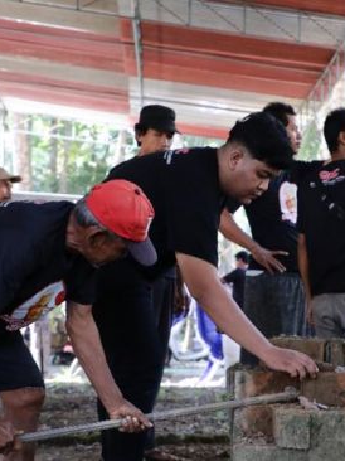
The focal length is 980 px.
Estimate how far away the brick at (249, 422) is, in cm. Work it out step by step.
Edge pixels: (231, 426), (273, 426)
Physical size ≈ 17.7 cm
Size in the image = 273 - 231 = 42 px
Depth = focal length * physical size / size in the image = 980 * 17.7 / 42 = 413.0 cm
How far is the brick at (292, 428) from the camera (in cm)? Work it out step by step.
Edge pixels: (292, 408), (292, 449)
Physical size ≈ 15.7 cm
Size in the image = 449 - 408 = 41 px
Depth = focal length * physical size / size in the image = 980 * 15.7 / 41 = 375.3 cm
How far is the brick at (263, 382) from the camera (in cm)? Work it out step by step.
Edge pixels: (233, 390), (301, 382)
Physical size ≈ 28.7 cm
Size in the image = sqrt((301 - 233)^2 + (390 - 382)^2) = 68 px
Depth = focal length * physical size / size in the image = 980 * 28.7 / 68 = 413.6 cm
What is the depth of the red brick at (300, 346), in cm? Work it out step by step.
Edge pixels: (269, 339), (324, 360)
Physical size ≈ 27.0 cm
Size in the image = sqrt((324 - 269)^2 + (360 - 339)^2) = 59 px
Depth = focal length * physical size / size in the image = 980 * 27.0 / 59 = 448.5 cm
